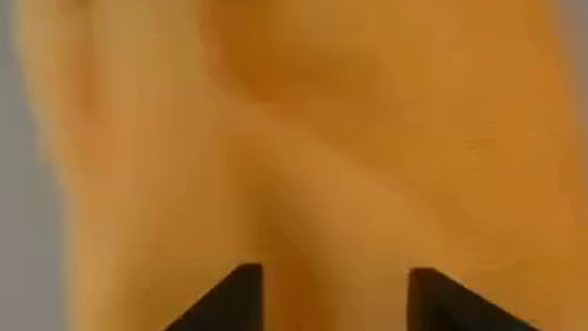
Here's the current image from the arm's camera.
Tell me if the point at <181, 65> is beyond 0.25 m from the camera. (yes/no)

no

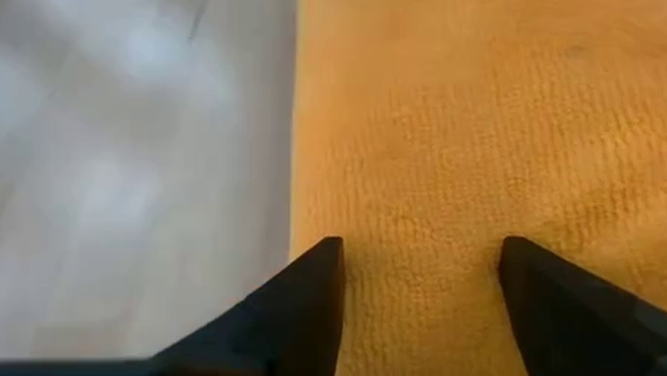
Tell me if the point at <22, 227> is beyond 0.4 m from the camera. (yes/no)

no

